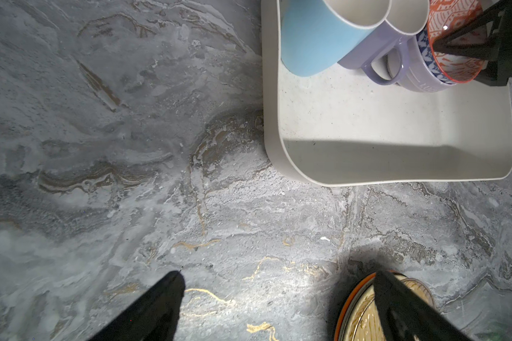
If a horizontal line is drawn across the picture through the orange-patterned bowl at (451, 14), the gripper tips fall below it.
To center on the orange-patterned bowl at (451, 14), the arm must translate right.
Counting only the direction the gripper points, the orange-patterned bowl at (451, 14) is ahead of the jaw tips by 27.4 cm.
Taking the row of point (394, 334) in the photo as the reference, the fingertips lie above it.
